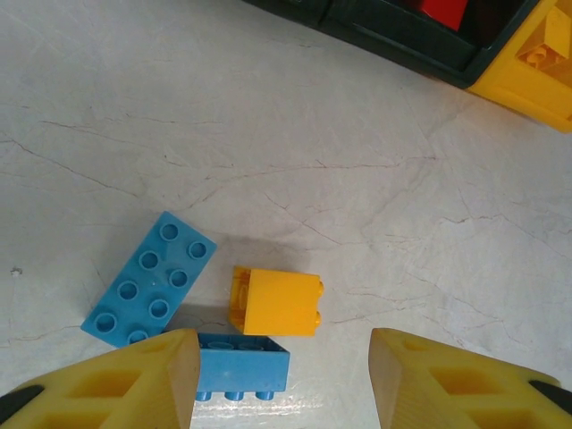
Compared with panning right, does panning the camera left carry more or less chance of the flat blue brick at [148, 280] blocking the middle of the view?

more

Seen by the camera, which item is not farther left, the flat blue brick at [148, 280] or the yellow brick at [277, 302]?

the yellow brick

